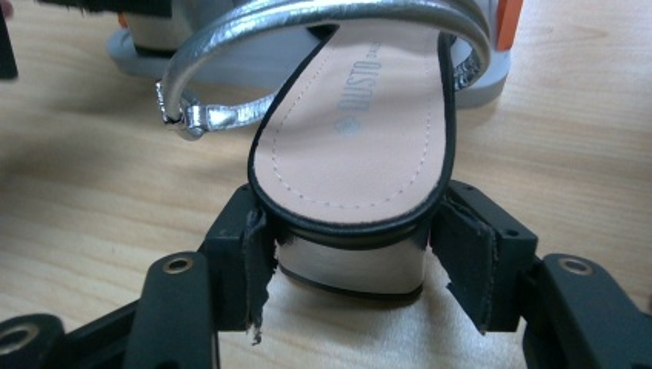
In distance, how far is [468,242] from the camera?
75 mm

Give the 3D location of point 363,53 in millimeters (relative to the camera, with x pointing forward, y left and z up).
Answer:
(96, -11, 38)

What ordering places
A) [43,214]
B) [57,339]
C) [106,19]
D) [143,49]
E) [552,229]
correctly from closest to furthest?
[57,339]
[552,229]
[43,214]
[143,49]
[106,19]

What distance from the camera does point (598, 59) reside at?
0.560 ft

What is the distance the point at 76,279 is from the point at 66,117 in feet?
0.361

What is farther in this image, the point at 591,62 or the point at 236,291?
the point at 591,62

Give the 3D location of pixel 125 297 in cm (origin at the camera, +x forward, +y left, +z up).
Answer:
(12.7, 7.6, -4.4)

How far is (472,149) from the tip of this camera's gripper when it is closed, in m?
0.070

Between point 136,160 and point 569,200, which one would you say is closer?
point 569,200

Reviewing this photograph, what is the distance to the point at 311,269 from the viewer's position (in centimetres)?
8.8

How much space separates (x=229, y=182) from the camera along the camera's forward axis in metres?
0.153

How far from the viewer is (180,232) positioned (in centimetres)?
14.0

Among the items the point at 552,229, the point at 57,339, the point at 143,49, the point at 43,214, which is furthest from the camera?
the point at 143,49

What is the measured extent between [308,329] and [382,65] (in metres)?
0.088

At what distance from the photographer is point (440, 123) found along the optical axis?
8.0 centimetres

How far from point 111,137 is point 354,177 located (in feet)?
0.531

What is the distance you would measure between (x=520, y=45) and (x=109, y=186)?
0.227 meters

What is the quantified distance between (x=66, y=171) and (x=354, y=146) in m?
0.165

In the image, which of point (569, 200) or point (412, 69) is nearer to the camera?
point (412, 69)

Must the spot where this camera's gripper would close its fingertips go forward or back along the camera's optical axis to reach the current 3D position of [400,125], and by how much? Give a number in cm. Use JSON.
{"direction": "back", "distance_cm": 3.2}

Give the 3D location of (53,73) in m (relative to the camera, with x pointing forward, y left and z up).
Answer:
(0.222, 0.182, 0.074)

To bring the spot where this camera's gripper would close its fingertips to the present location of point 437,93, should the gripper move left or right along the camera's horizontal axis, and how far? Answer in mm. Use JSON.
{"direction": "right", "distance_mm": 20}

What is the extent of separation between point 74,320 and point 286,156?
0.112 meters

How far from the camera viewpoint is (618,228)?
0.121m

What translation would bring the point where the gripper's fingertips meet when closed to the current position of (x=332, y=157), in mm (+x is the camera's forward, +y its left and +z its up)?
(-35, 7, 13)

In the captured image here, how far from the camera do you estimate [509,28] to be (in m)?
0.161

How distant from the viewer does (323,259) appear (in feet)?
0.259
